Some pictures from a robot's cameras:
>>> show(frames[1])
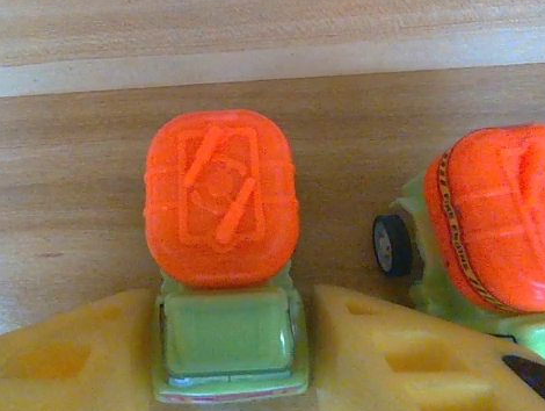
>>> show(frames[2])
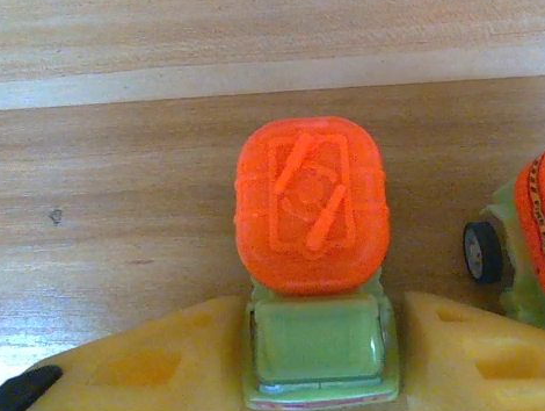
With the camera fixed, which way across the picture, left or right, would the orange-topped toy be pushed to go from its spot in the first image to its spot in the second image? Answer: right
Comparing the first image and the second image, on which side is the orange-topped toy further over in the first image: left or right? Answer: left
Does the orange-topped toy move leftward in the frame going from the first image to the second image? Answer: no
